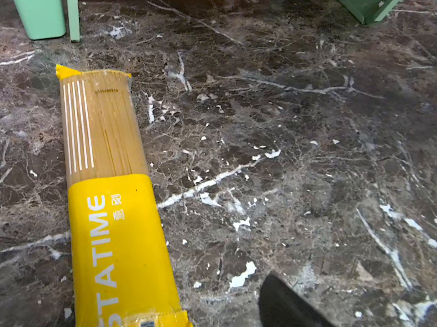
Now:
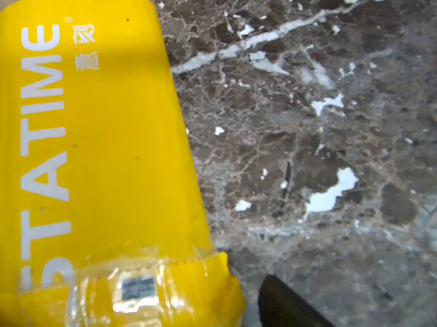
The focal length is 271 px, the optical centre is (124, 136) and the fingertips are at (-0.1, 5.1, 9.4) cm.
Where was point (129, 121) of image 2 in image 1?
[140, 246]
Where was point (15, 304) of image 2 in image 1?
out of view
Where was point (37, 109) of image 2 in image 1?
[98, 242]
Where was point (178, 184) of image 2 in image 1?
[164, 277]
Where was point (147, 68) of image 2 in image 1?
[147, 217]
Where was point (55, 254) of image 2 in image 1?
[112, 312]
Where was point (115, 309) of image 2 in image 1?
out of view
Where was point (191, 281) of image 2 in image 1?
[170, 323]
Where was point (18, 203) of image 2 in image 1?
[94, 289]
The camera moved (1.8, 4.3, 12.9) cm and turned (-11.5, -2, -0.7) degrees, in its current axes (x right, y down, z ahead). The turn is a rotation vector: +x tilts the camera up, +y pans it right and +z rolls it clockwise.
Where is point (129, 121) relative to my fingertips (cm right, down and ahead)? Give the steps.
Match in image 1: (140, 246)
Lens distortion: small, but non-square pixels can throw off triangulation
Depth ≈ 9.9 cm
Right of the camera = (x − centre x) × depth ÷ focal length = (129 − 124) × 9.9 ÷ 271 = 0.2 cm
Down from the camera = (y − centre y) × depth ÷ focal length = (121 − 136) × 9.9 ÷ 271 = -0.5 cm
From the fingertips = (right, down, depth) − fingertips = (0.2, -0.5, 9.9) − (-0.1, 5.1, 9.4) = (0.3, -5.6, 0.5) cm
Between the fingers? no
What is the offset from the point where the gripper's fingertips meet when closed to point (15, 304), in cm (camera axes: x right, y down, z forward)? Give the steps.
Match in image 1: out of view, so can't triangulate
Depth ≈ 7.6 cm
Right of the camera ≈ -3.1 cm
Down from the camera ≈ 4.4 cm
From the fingertips = (right, down, depth) − fingertips = (-3.1, 4.4, 7.6) − (-0.1, 5.1, 9.4) = (-3.0, -0.7, -1.8) cm
Between the fingers? maybe
